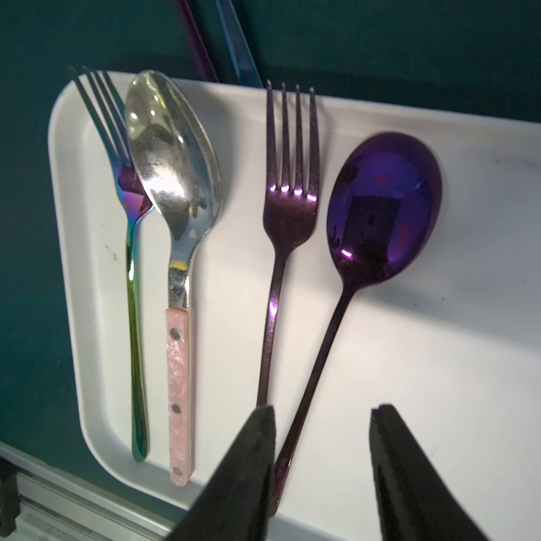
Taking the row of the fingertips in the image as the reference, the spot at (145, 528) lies below it.
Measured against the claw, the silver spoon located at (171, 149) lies left.
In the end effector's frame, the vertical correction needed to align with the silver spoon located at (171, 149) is 2.8 inches up.
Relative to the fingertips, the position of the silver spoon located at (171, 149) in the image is higher.
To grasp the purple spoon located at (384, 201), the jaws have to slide right.
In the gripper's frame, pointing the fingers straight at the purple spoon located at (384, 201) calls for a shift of 1.0 inches right and 2.2 inches up.
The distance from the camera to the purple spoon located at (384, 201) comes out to 4.5 inches.
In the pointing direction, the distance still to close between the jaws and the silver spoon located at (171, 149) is 2.5 inches.
